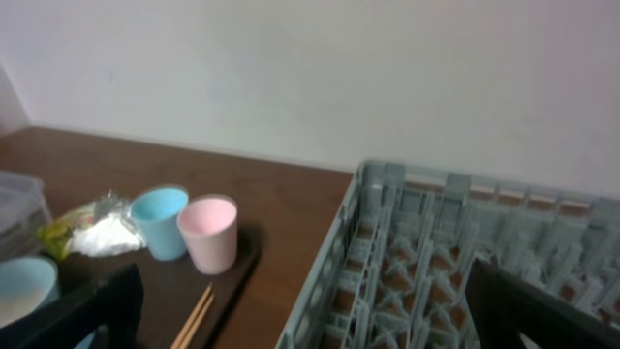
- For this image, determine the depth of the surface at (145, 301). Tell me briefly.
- The depth is 39.5 cm.
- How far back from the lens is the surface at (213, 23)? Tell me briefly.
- 60.1 cm from the camera.
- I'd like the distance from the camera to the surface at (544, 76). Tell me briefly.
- It's 48.5 cm away.
